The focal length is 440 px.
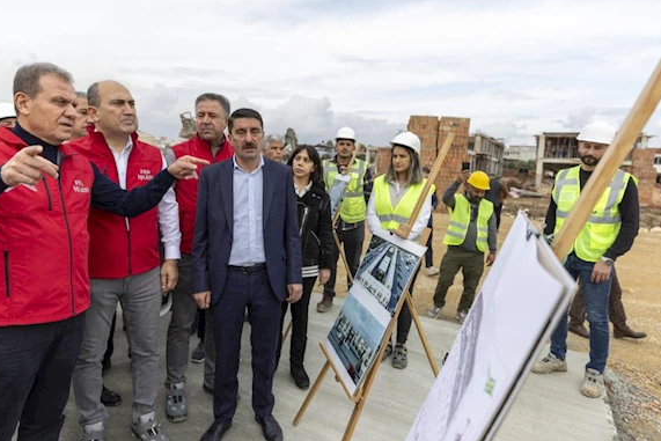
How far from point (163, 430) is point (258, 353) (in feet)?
2.69

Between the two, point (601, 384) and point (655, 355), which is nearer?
point (601, 384)

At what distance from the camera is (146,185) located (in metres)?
2.37

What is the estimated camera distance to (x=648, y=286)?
8.08 metres

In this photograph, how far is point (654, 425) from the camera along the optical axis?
3507mm

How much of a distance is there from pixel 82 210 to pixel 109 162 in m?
0.57

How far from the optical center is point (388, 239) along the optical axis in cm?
280

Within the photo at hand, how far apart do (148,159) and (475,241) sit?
3.83 m

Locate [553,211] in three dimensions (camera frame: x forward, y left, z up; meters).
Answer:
(3.93, -1.94, 0.09)

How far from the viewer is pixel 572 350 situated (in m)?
4.70

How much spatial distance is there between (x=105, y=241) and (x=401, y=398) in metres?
2.37

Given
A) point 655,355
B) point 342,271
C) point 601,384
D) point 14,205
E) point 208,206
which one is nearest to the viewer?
point 14,205

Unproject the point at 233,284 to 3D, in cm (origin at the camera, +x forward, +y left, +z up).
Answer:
(269, 59, -38)

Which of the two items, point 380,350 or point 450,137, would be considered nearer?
point 380,350

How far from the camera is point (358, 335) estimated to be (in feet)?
8.35

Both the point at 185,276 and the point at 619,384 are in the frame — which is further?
the point at 619,384

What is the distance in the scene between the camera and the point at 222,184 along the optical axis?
2662 mm

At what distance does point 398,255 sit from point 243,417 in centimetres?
157

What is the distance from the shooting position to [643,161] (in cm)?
2467

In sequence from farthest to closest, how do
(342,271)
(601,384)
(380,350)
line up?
1. (342,271)
2. (601,384)
3. (380,350)

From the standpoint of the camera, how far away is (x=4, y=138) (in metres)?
1.81

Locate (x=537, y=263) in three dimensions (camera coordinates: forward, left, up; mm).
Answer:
(816, -372, -76)

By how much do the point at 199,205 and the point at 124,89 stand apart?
2.61 ft
